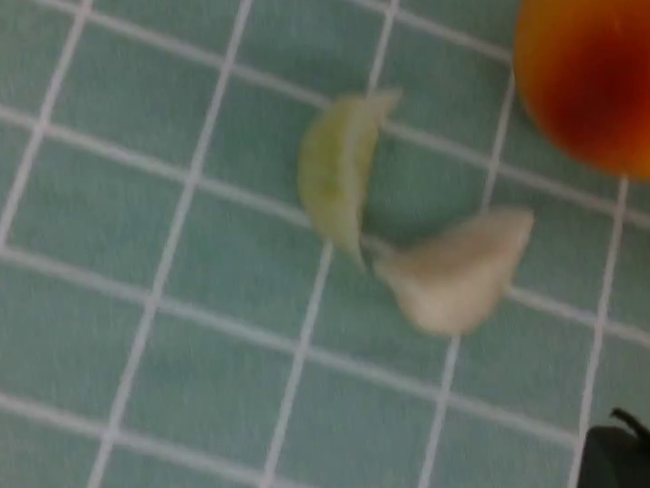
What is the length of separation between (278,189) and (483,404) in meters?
0.097

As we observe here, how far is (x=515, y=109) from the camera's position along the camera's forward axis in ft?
0.973

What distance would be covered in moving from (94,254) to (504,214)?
5.28 inches

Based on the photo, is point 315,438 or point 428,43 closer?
point 315,438

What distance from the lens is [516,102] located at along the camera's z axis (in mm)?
297

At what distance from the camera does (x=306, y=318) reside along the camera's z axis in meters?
0.263

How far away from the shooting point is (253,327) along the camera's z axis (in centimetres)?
25.9

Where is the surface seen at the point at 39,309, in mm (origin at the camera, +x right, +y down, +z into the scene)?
(-86, 20, 250)

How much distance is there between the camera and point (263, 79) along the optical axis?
28.2cm

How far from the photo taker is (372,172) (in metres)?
0.282

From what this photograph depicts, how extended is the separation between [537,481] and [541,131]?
0.121 m

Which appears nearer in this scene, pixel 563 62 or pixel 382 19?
pixel 563 62

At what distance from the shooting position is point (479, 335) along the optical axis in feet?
0.892

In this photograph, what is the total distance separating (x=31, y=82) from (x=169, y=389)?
0.355 feet

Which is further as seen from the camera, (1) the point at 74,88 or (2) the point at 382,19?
(2) the point at 382,19

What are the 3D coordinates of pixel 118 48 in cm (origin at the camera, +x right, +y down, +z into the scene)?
(-6.8, -6.4, 27.6)

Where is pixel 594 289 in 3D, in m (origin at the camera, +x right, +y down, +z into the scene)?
(0.093, 0.016, 0.284)

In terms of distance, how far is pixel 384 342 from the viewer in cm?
26.5

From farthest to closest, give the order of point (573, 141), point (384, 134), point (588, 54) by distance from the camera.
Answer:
1. point (384, 134)
2. point (573, 141)
3. point (588, 54)

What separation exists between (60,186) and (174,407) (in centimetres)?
7.8

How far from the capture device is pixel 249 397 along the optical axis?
0.831ft

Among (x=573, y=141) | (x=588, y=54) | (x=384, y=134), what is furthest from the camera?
(x=384, y=134)

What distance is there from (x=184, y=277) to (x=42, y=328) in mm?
45
